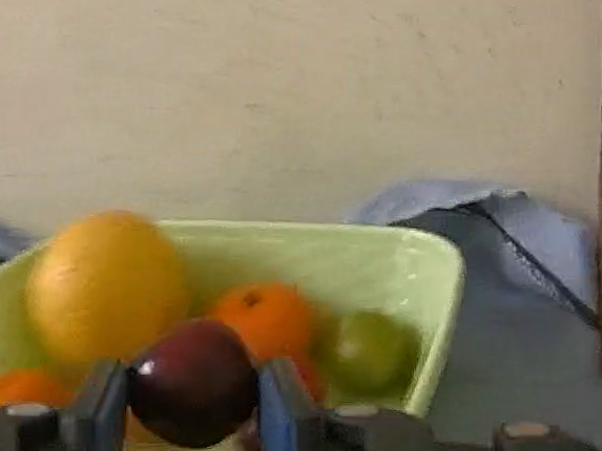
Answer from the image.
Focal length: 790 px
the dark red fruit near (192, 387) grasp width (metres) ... 0.023
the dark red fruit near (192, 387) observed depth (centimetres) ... 13.7
